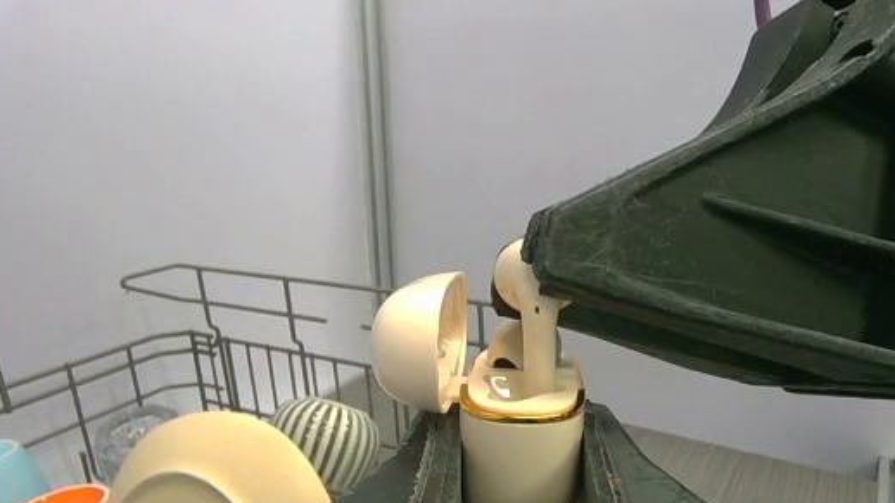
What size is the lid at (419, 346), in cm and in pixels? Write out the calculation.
Real size: about 2.4 cm
Endpoints: (419, 279), (419, 408)
Apparent size = 408 - 279 = 129 px
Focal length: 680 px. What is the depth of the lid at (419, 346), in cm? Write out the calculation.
Distance from the camera = focal length * real size / apparent size = 680 * 2.4 / 129 = 12.7 cm
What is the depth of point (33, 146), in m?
0.60
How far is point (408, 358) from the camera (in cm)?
11.9
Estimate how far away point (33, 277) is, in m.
0.62
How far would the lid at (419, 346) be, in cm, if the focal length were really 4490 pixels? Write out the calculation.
Distance from the camera = focal length * real size / apparent size = 4490 * 2.4 / 129 = 83.5 cm
